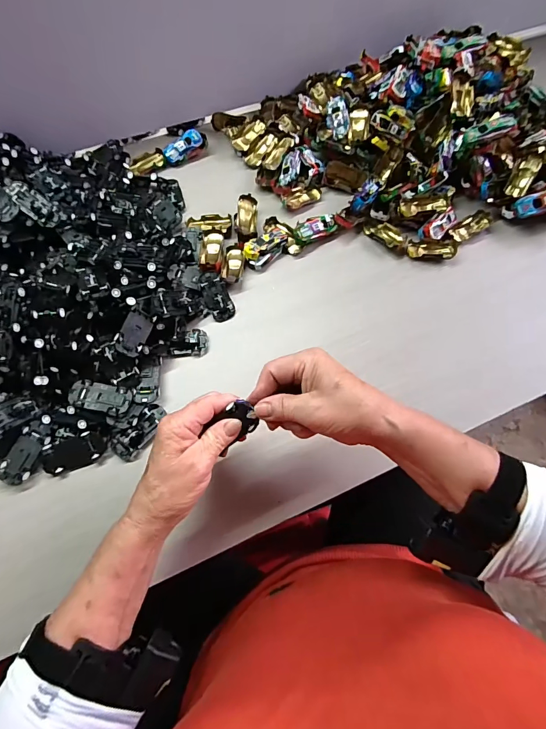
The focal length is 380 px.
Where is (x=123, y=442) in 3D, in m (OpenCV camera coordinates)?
(-0.159, 0.082, 0.414)

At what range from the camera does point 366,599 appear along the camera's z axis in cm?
29.1

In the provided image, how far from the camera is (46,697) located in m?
0.268

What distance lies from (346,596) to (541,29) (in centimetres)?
106.1

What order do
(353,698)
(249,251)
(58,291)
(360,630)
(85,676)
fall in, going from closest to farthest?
(353,698) < (360,630) < (85,676) < (58,291) < (249,251)

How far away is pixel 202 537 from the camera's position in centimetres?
39.3

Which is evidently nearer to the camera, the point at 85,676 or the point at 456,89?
the point at 85,676

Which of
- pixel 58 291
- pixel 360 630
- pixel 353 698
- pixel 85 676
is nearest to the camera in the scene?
pixel 353 698

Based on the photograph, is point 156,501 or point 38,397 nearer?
point 156,501

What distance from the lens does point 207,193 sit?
1.802 feet

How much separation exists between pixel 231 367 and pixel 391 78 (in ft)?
1.541

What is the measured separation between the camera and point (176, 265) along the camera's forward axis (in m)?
0.485

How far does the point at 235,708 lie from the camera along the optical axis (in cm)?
22.4

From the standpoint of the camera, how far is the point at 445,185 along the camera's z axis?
52.4cm

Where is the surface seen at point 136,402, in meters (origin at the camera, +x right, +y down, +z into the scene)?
(-0.149, 0.040, 0.423)

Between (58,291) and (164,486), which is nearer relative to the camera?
(164,486)

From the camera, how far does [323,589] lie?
0.339m

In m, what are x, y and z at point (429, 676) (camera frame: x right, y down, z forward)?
(0.081, 0.161, 0.203)

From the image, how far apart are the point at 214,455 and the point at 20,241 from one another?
1.233ft

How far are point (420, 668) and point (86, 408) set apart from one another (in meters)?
0.362

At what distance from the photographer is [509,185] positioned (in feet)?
1.691

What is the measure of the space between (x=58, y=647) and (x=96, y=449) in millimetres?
176

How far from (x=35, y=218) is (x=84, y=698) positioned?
474 millimetres
